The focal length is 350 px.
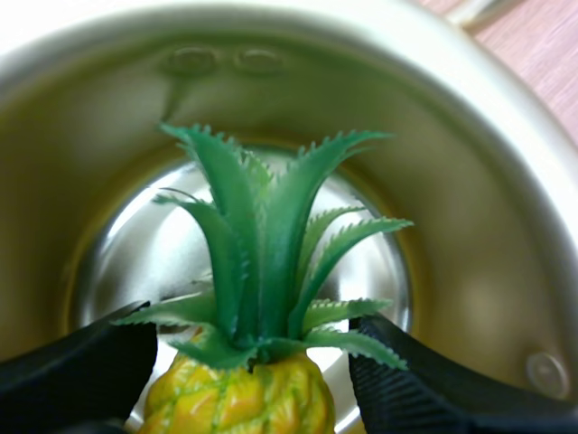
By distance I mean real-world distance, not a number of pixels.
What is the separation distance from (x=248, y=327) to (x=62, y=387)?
0.04 m

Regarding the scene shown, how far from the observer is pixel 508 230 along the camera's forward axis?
8.1 centimetres

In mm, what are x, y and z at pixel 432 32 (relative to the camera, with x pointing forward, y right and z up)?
(62, 25, 34)

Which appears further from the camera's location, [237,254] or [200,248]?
[200,248]

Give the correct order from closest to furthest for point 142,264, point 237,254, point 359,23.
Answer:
point 359,23
point 237,254
point 142,264

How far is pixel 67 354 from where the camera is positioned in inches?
2.90

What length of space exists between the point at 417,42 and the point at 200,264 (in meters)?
0.10

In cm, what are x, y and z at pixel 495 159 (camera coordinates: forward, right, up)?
(7.2, 4.2, 1.3)

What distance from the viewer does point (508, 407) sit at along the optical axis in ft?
0.18

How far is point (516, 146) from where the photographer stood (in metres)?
0.07

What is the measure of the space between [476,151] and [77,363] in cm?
9.7

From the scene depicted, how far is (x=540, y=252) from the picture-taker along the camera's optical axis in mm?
75

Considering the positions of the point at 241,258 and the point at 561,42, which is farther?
the point at 561,42

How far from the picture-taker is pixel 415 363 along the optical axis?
7.3cm

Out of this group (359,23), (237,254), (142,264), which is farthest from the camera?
(142,264)

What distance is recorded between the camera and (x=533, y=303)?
8.1cm

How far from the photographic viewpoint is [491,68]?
2.50 inches

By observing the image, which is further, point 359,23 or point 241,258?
point 241,258

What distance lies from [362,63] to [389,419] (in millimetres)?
78

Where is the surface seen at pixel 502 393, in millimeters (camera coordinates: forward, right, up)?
(61, 37, -30)

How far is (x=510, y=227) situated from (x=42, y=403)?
4.08 inches

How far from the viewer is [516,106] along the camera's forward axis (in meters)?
0.06

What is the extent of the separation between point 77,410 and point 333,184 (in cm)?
10.2
